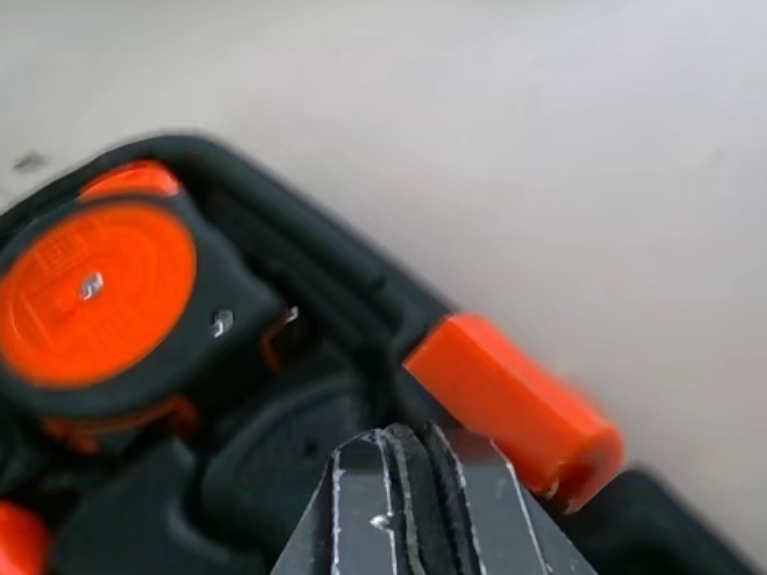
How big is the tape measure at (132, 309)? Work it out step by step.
True size ≈ 5.4 cm
Opposite edges: (23, 405), (220, 234)
Size in pixels = √((220 - 23)² + (405 - 234)²) = 261 px
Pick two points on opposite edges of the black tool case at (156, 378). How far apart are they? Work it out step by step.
True size ≈ 8.8 cm
Opposite edges: (51, 521), (294, 191)
Size in pixels = √((294 - 51)² + (521 - 191)²) = 410 px
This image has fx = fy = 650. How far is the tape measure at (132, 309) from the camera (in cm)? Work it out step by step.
Distance = focal length × true size / size in pixels = 650 × 5.4 / 261 = 13.4 cm
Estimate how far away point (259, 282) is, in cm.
13.6
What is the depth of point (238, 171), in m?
0.150
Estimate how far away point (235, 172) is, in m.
0.150
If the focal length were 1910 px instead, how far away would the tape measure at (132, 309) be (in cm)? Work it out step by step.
Distance = focal length × true size / size in pixels = 1910 × 5.4 / 261 = 39.5 cm
